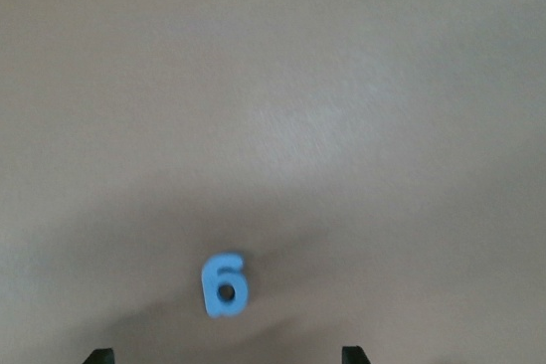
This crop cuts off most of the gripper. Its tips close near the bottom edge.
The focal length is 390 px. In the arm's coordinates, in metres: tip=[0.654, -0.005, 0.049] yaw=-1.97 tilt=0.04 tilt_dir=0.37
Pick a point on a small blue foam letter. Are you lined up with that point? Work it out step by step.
Small blue foam letter: pixel (223, 270)
Going straight down, the gripper lands at: (236, 315)
Gap right in the image ≈ -0.005 m
Gap up in the image ≈ 0.026 m
Image right, in the arm's axes = (cos(yaw), sin(yaw)) = (cos(-1.97), sin(-1.97)) = (-0.389, -0.921)
Image up, in the arm's axes = (-sin(yaw), cos(yaw)) = (0.921, -0.389)
Move = gap right · image right + gap up · image up = -0.005 · (-0.389, -0.921) + 0.026 · (0.921, -0.389) = (0.026, -0.006) m
New position = tip + move = (0.654, -0.005) + (0.026, -0.006) = (0.680, -0.011) m
Distance to move = √(0.026² + (-0.006)²) = 0.027 m
Lined up (within 0.02 m)? 0.027 ≥ 0.02, so no
